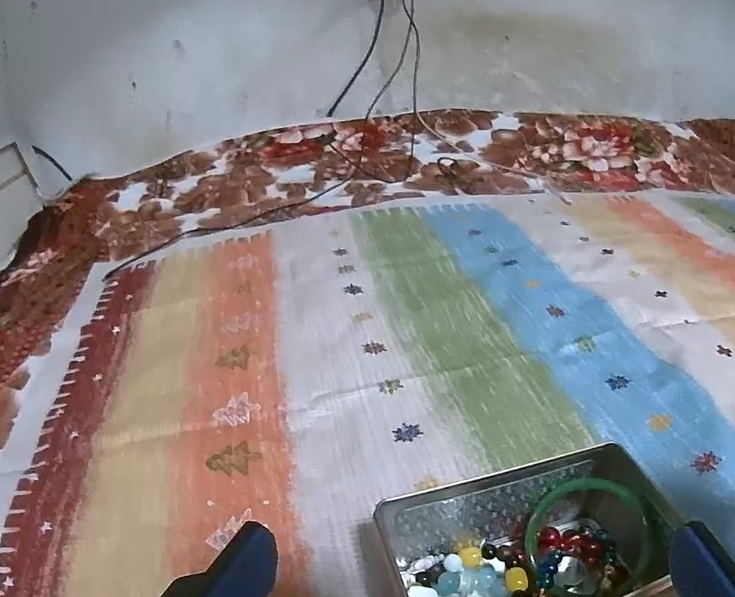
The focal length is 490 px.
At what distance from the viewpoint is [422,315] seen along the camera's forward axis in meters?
0.498

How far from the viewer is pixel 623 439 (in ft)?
1.037

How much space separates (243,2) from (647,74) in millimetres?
1036

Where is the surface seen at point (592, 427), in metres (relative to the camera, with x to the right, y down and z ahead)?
(0.170, 0.096, 0.334)

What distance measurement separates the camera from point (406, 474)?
31.5 centimetres

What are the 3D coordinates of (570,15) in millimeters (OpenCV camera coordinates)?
(452, -745, 1017)

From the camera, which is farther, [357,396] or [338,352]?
[338,352]

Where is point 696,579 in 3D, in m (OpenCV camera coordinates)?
(0.067, 0.057, 0.072)

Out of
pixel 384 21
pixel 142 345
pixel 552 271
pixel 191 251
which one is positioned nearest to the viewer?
pixel 142 345

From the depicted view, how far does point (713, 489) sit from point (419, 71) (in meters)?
1.075

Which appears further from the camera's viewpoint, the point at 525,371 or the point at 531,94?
the point at 531,94

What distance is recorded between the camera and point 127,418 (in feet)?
1.326

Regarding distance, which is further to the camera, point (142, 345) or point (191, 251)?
point (191, 251)

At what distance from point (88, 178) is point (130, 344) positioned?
2.529 feet

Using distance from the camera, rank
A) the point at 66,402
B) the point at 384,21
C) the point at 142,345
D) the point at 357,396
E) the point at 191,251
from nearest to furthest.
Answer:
the point at 357,396
the point at 66,402
the point at 142,345
the point at 191,251
the point at 384,21

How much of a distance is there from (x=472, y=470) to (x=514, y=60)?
3.535ft

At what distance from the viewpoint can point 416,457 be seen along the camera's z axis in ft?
1.082

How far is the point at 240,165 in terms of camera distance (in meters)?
1.024

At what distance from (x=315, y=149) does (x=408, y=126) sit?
0.693 feet

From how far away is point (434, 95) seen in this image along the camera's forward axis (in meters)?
1.114

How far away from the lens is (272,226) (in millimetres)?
759

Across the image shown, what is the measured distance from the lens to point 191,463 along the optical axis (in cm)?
34.4

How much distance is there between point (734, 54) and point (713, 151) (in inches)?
17.29
